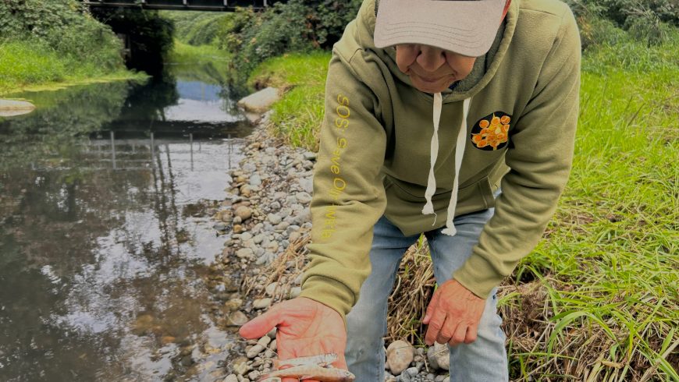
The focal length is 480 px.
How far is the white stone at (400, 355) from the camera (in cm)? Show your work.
Edges: (399, 339), (399, 374)
Actual span ≈ 17.0 cm
Apparent span = 374 - 339 = 35 px
Depth = focal length * actual span / apparent span = 480 * 17.0 / 35 = 233.1 cm
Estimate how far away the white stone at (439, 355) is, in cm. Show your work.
Edges: (436, 342), (436, 369)
Actual span ≈ 12.9 cm
Apparent span = 369 - 342 = 27 px
Depth = focal length * actual span / apparent span = 480 * 12.9 / 27 = 229.3 cm
